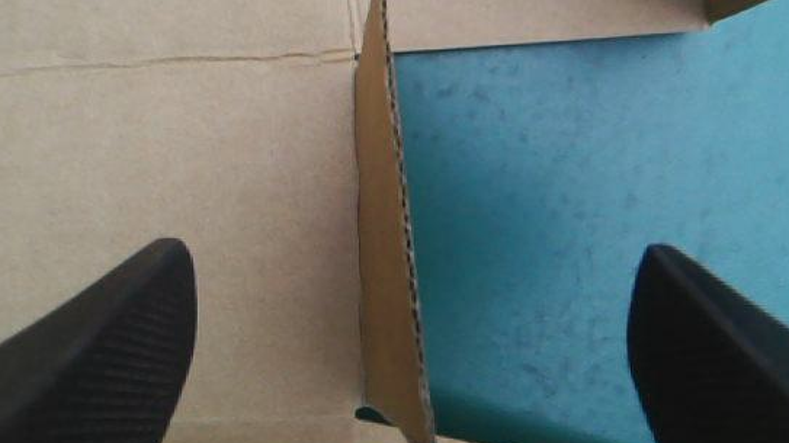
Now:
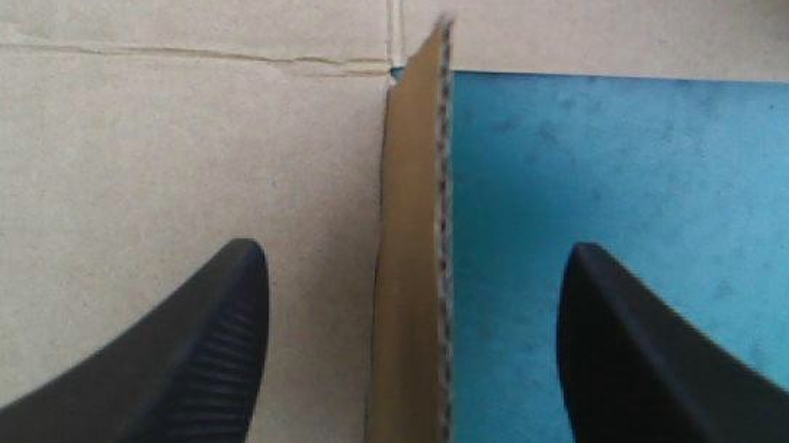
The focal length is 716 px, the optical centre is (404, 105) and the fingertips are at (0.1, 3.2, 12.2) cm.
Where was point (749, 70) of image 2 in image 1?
[620, 28]
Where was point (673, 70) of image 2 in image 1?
[565, 34]
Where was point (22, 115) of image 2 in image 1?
[65, 120]
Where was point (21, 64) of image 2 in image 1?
[62, 81]
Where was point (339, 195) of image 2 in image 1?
[323, 155]
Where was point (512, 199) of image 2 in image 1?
[459, 148]
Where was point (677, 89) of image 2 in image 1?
[573, 50]
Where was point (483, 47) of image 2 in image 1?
[423, 31]
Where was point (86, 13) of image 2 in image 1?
[113, 37]
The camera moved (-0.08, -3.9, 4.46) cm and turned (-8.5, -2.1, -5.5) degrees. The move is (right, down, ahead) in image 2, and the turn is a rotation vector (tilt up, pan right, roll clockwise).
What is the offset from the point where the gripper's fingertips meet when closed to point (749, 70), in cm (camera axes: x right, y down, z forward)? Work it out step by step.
In image 1: (620, 28)
Lens distortion: small
With the camera's turn undone = (620, 28) rotated by (8.5, 2.1, 5.5) degrees = (667, -60)
Shift in y = -60 - 70 = -130 px
Pixels from centre = -60 - 105 = -165 px
Depth = (focal length · move down - pixels from centre · move ahead) / shift = (716 · (-3.9) - (-165) · 4.46) / (-130) = (-2792.4 - (-735.9)) / (-130) = -2056.5 / (-130) = 15.8 cm
Right of the camera = (x - centre x) · depth / focal length = (749 - 404) · 15.8 / 716 = 7.6 cm
Down from the camera = (y - centre y) · depth / focal length = (70 - 105) · 15.8 / 716 = -0.8 cm
From the fingertips = (right, down, depth) - fingertips = (7.6, -0.8, 15.8) - (0.1, 3.2, 12.2) = (7.5, -4.0, 3.6) cm
Between the fingers? no
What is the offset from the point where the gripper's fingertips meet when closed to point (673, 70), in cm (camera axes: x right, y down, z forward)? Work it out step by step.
In image 1: (565, 34)
Lens distortion: small
With the camera's turn undone = (565, 34) rotated by (8.5, 2.1, 5.5) degrees = (609, -59)
Shift in y = -59 - 70 = -129 px
Pixels from centre = -59 - 105 = -164 px
Depth = (focal length · move down - pixels from centre · move ahead) / shift = (716 · (-3.9) - (-164) · 4.46) / (-129) = (-2792.4 - (-731.44)) / (-129) = -2060.96 / (-129) = 16.0 cm
Right of the camera = (x - centre x) · depth / focal length = (673 - 404) · 16.0 / 716 = 6.0 cm
Down from the camera = (y - centre y) · depth / focal length = (70 - 105) · 16.0 / 716 = -0.8 cm
From the fingertips = (right, down, depth) - fingertips = (6.0, -0.8, 16.0) - (0.1, 3.2, 12.2) = (5.9, -4.0, 3.8) cm
Between the fingers? no
